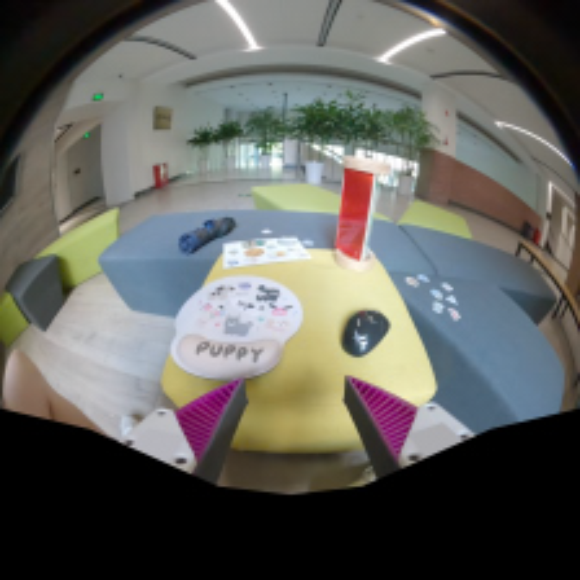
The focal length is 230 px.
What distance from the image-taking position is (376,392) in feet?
0.393

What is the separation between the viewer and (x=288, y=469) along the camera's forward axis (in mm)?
469

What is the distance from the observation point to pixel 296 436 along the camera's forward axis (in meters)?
0.322

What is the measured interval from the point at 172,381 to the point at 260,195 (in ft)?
4.209

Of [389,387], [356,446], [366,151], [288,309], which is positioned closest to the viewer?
[389,387]

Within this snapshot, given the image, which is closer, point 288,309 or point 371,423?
point 371,423

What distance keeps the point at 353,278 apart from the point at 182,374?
385mm

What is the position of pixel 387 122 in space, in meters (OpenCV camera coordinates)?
(1.735, -2.984, 2.931)

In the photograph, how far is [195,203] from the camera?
2.839 m

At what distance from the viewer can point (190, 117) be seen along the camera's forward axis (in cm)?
446.4

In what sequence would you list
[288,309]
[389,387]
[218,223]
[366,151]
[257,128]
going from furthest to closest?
[257,128]
[366,151]
[218,223]
[288,309]
[389,387]

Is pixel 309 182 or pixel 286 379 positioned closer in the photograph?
pixel 286 379

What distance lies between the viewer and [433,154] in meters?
3.269

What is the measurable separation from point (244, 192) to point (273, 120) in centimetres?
347.0

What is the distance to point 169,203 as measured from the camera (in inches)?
117.21

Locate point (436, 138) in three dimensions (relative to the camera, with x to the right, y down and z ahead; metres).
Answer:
(2.824, -2.918, 2.880)

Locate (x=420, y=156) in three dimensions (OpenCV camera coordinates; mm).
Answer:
(2835, -2885, 3656)

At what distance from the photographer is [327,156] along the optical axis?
424.9 cm

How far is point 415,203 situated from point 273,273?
1524 millimetres

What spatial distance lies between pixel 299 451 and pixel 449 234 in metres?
1.194

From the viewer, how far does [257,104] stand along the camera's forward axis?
4761 mm

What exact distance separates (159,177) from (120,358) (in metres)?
5.120

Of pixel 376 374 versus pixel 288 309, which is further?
pixel 288 309
